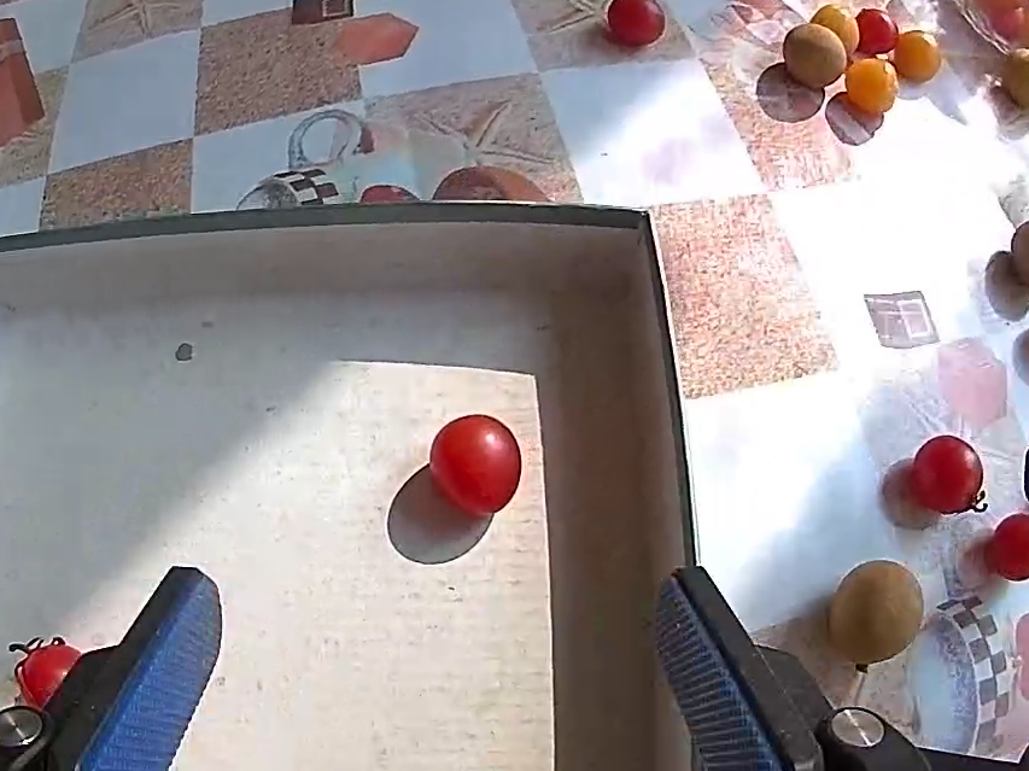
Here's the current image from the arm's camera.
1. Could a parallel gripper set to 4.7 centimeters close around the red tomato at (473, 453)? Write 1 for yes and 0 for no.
1
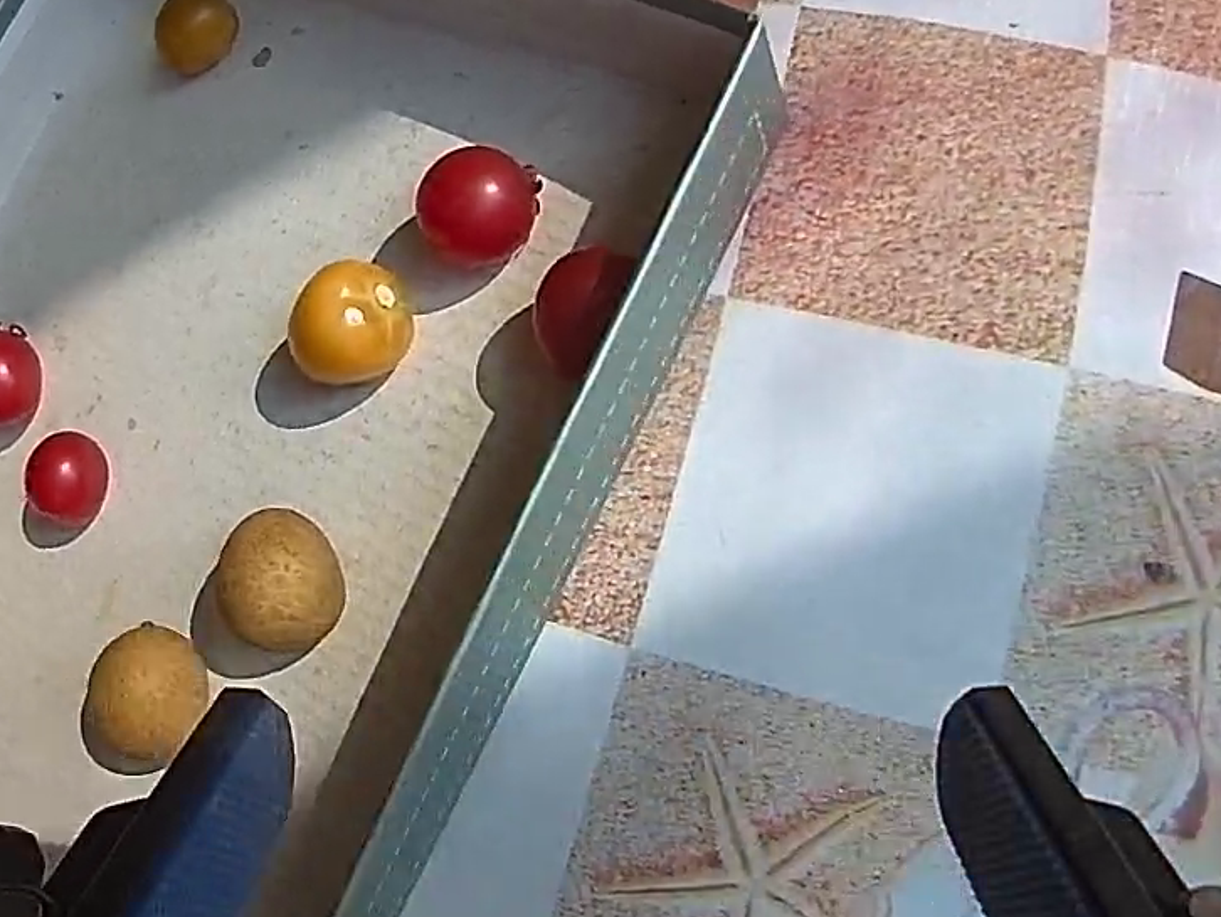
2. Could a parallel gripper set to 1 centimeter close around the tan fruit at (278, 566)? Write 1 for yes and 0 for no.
0
